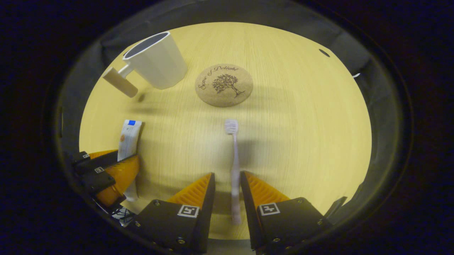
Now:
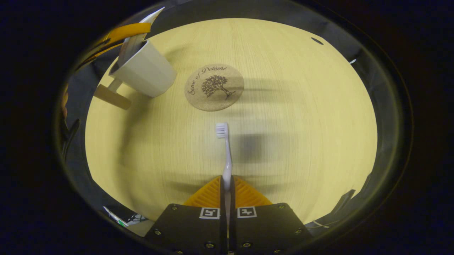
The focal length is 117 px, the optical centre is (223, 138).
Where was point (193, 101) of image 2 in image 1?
[202, 95]
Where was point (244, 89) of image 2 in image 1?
[253, 90]
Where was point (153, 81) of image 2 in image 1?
[166, 72]
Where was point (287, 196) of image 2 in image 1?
hidden
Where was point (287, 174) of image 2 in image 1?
[285, 175]
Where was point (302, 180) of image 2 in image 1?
[299, 182]
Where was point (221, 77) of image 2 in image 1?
[232, 76]
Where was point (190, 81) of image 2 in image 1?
[201, 77]
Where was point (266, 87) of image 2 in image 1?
[273, 91]
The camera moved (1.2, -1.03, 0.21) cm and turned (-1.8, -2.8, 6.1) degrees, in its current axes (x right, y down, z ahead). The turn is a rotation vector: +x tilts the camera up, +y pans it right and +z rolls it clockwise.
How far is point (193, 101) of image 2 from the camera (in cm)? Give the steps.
Match in image 1: (202, 95)
Lens distortion: too large to triangulate
Depth ≈ 14.2 cm
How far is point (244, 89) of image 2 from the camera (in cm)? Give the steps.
Match in image 1: (253, 90)
Lens distortion: too large to triangulate
Depth ≈ 13.9 cm
